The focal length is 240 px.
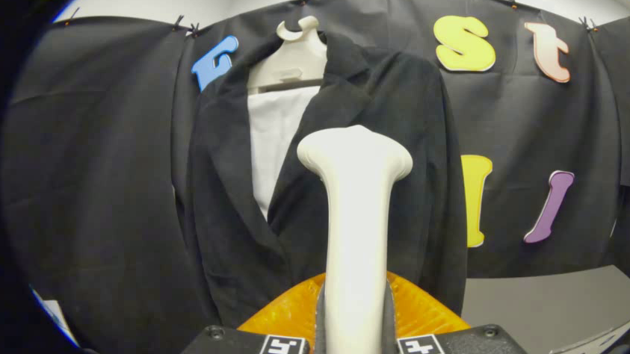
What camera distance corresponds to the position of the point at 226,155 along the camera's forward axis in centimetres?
32.3

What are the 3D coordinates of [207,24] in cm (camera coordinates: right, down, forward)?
(-63.9, -92.4, 92.8)

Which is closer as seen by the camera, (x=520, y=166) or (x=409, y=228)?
(x=409, y=228)

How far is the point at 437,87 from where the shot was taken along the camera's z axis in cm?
26.3

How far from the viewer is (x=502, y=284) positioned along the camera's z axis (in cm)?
35.5

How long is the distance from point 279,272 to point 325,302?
0.744 ft

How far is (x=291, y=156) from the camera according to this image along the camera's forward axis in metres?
0.285

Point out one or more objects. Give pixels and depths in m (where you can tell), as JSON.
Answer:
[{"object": "grey bench", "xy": [545, 309]}, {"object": "garment steamer", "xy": [355, 257], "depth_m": 0.113}, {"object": "dark jacket", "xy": [408, 120], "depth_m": 0.262}, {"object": "pale hanger", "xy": [291, 59]}]

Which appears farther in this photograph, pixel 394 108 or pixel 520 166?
pixel 520 166

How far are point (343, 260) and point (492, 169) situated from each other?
0.645 metres

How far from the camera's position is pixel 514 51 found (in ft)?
1.471

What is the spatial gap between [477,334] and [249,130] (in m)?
0.355

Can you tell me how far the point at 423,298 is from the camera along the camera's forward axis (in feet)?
0.314

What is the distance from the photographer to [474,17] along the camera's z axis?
0.481 meters

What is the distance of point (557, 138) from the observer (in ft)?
1.419

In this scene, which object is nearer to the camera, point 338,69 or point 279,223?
point 338,69

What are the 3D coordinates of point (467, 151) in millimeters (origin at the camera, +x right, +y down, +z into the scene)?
(416, -84, 565)

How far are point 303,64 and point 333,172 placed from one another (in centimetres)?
26.6
